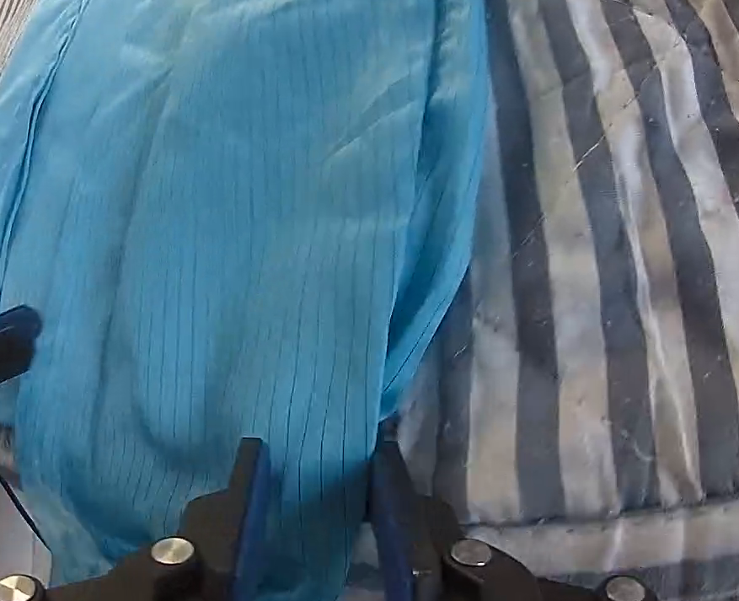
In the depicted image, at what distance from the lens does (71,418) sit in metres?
0.178

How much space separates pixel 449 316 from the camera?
0.141 meters

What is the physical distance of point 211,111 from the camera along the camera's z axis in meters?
0.176

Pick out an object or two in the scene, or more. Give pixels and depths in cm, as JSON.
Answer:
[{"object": "blue-and-white striped quilt", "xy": [725, 152], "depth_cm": 11.2}]

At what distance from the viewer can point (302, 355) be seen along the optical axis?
0.430 feet

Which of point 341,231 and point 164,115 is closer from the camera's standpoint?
point 341,231

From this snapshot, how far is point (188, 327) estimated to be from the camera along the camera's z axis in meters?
0.155

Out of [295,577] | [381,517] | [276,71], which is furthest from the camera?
[276,71]

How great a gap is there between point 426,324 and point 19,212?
275mm

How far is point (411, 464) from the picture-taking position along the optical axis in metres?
0.136

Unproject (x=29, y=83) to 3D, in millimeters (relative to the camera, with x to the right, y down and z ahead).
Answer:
(-268, -181, 331)

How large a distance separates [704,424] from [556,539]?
0.045m

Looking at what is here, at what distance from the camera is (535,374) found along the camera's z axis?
12.6 cm

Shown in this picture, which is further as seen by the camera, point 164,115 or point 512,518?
point 164,115

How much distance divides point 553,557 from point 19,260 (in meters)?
0.291

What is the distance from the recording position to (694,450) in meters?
0.101

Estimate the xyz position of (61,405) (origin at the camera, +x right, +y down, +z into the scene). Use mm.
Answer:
(-124, 42, 182)

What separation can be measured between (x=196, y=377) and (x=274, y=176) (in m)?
0.066
